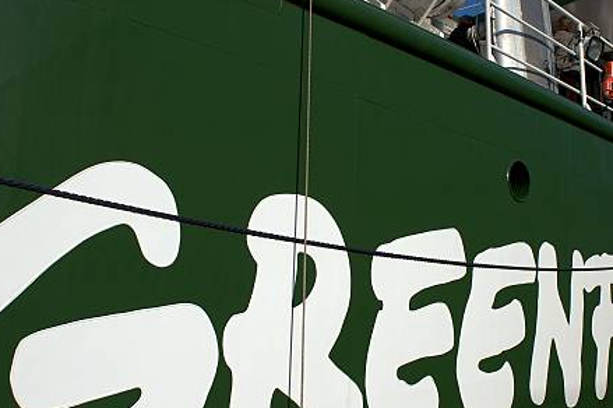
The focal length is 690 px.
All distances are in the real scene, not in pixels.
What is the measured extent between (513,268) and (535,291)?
0.82 ft

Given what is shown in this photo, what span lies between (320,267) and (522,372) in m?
1.46

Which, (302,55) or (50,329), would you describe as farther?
(302,55)

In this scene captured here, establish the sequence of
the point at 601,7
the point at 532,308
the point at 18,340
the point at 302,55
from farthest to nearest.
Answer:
the point at 601,7
the point at 532,308
the point at 302,55
the point at 18,340

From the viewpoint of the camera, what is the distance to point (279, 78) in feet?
7.59

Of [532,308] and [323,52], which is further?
[532,308]

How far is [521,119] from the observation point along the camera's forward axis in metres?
3.41

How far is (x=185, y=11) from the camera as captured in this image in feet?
6.81

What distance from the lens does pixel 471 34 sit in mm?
4119

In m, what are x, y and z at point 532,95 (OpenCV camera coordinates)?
(1.13, -0.54, 3.45)

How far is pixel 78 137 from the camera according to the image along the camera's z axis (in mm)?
1815

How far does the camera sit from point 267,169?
2.23 m

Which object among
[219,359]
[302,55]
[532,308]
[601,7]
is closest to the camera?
[219,359]

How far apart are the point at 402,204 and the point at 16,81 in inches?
58.2

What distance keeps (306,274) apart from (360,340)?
0.36m

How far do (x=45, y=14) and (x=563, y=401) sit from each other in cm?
305

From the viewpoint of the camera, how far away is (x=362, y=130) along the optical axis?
2570mm

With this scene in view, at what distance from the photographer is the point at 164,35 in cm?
202

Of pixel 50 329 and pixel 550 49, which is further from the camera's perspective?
pixel 550 49

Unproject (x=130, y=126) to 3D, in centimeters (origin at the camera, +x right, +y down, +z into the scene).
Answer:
(-48, -21, 191)

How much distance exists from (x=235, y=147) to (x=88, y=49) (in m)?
0.52

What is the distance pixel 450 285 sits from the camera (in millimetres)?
2840

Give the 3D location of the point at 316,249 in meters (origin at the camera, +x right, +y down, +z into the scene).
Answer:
(0.03, 0.15, 2.31)
